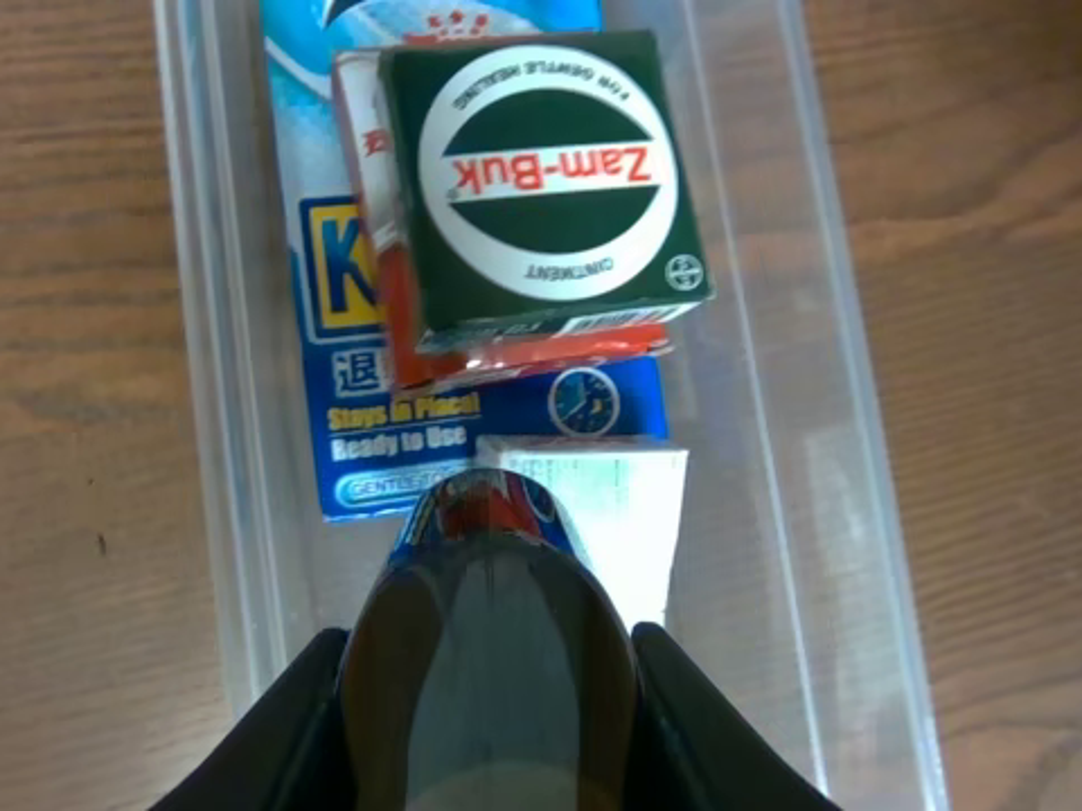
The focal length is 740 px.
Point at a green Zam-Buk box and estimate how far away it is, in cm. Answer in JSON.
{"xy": [553, 246], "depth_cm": 14.9}
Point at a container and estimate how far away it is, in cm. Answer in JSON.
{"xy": [790, 607], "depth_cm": 24.7}
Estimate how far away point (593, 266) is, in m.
0.15
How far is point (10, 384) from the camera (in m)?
0.21
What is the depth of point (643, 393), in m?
0.21
